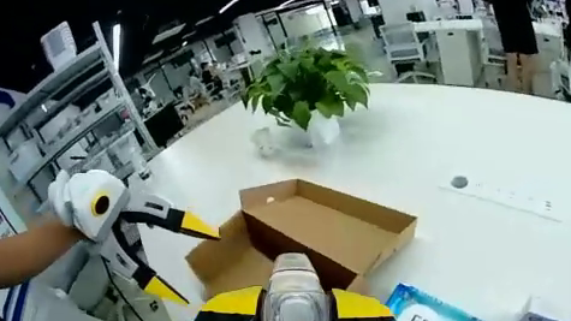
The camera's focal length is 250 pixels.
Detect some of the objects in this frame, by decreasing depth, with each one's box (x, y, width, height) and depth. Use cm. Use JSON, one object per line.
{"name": "white office chair", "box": [380, 22, 56, 60], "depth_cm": 272.5}
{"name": "white office chair", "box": [482, 18, 24, 70], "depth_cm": 201.4}
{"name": "green potted plant", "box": [242, 46, 127, 97], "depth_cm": 67.3}

